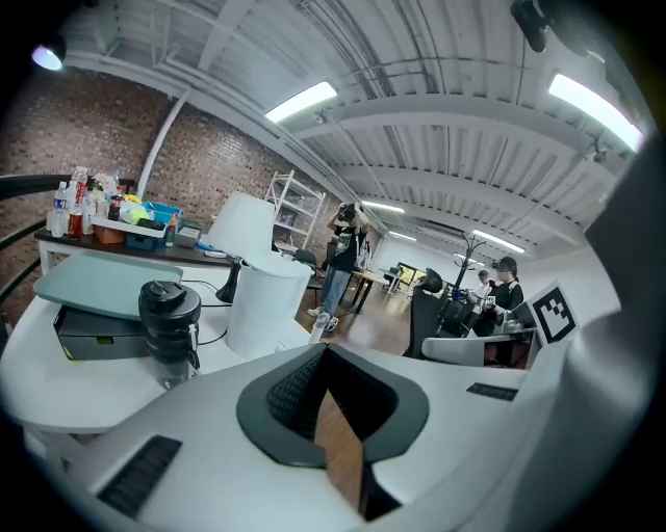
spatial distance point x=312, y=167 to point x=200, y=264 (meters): 3.6
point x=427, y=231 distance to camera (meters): 4.3
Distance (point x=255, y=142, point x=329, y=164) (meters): 2.1
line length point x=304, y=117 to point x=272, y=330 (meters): 3.1
